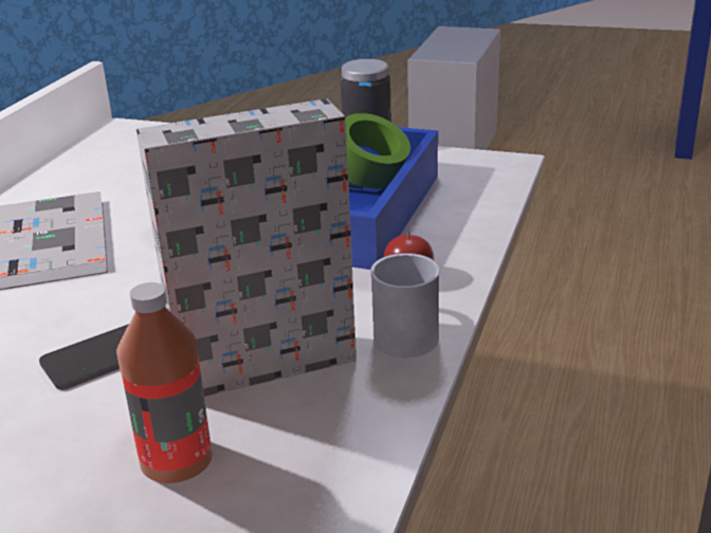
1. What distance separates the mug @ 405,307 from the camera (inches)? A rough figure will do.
Around 39 inches
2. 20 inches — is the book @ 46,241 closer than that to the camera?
No
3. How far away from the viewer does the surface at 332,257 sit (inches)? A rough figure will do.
Around 37 inches
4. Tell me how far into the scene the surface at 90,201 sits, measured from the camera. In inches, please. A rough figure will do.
Around 53 inches
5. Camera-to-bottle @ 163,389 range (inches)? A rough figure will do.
Around 32 inches
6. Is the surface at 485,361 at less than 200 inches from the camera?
Yes
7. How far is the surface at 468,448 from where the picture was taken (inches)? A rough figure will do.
Around 88 inches
